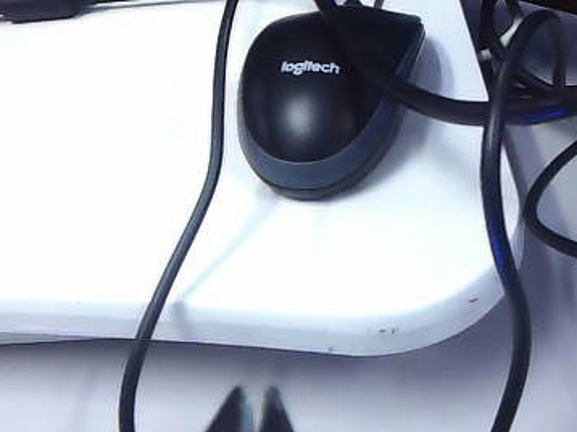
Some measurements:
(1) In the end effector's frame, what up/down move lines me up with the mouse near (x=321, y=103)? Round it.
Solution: Down by 0.04 meters
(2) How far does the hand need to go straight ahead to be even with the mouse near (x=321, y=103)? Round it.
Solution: Roughly 0.14 meters
